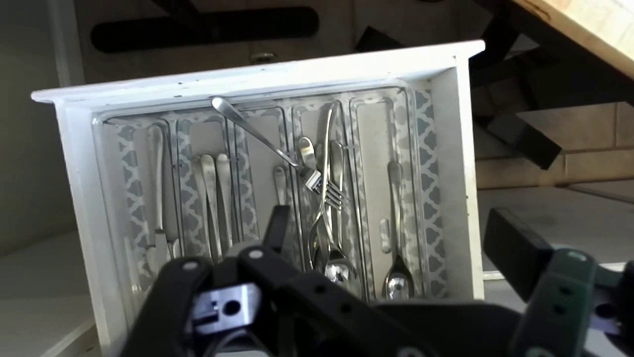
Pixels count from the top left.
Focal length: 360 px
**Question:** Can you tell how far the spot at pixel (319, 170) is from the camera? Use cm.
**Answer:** 40.9 centimetres

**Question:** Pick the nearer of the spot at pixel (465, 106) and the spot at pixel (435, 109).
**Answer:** the spot at pixel (465, 106)

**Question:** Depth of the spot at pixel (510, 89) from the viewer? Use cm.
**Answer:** 74.0 centimetres

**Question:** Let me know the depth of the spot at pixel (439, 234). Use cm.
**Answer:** 42.1 centimetres

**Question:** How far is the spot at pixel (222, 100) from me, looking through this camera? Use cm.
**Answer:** 35.7 centimetres

